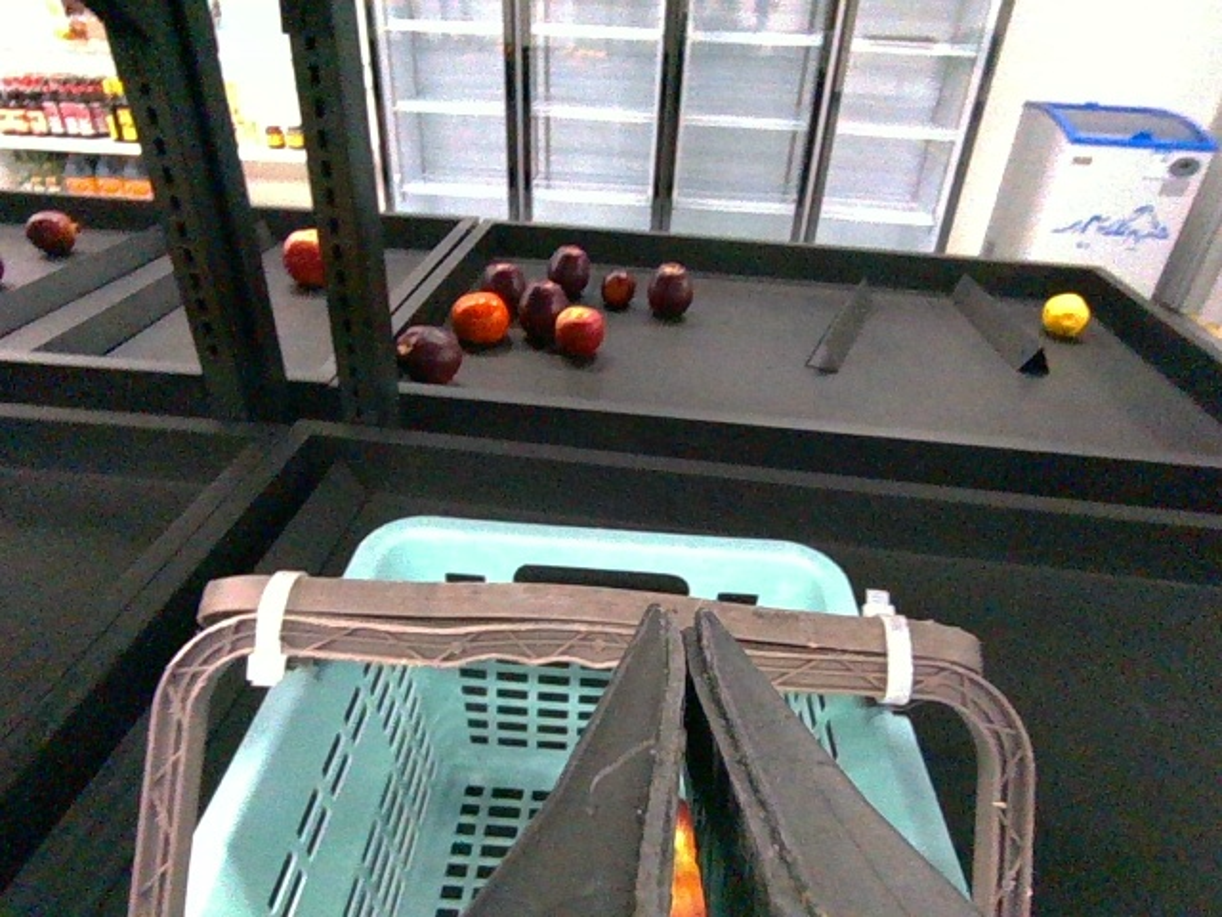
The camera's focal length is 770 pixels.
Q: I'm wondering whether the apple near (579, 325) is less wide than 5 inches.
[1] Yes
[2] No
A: 1
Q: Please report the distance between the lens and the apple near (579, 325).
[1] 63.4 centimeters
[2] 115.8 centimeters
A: 2
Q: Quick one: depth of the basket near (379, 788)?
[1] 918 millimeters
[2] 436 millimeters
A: 2
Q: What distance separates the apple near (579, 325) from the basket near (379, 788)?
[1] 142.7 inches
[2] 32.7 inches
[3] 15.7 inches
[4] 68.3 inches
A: 2
